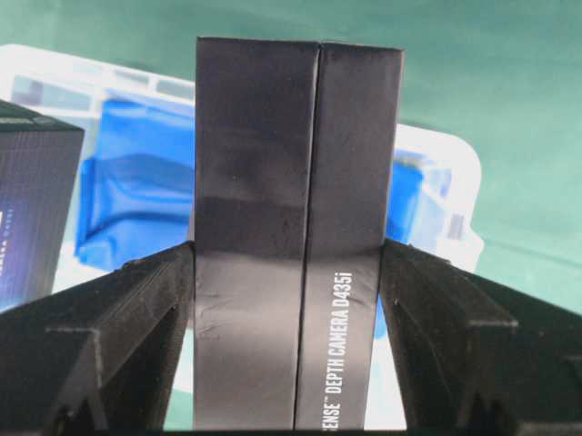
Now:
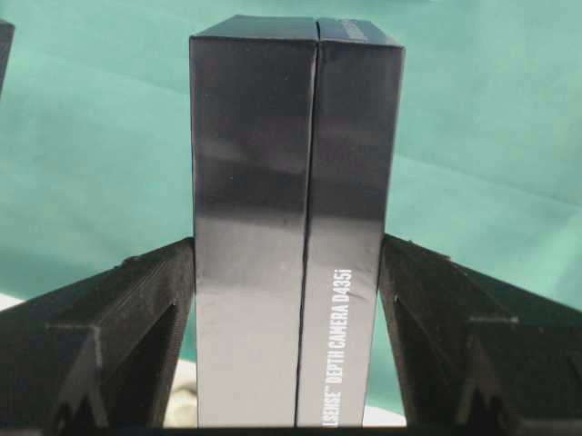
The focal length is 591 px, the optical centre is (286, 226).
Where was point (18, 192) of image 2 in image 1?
out of view
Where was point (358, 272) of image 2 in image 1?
moved
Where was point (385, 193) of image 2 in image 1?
moved
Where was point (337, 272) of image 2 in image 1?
moved
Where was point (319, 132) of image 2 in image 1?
moved
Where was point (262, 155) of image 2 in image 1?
moved
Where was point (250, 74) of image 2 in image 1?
moved
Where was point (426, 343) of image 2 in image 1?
on the gripper
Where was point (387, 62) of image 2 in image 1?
moved
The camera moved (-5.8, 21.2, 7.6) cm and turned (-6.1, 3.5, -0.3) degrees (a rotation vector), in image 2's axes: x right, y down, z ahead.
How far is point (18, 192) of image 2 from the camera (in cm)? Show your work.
Same point in image 1: out of view, so can't triangulate
Depth ~ 54.4 cm
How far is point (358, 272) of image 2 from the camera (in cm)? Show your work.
Same point in image 1: it moved, so can't triangulate
Depth ~ 15.5 cm
